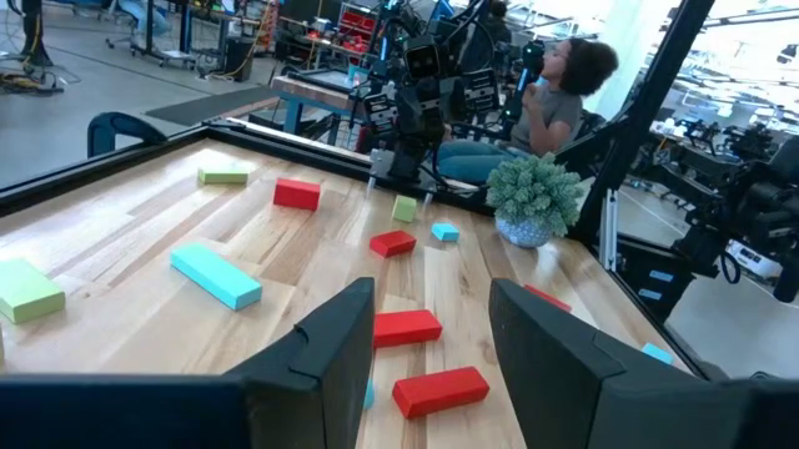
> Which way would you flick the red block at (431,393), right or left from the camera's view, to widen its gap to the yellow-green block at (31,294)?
right
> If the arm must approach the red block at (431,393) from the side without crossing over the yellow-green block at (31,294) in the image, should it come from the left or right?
right
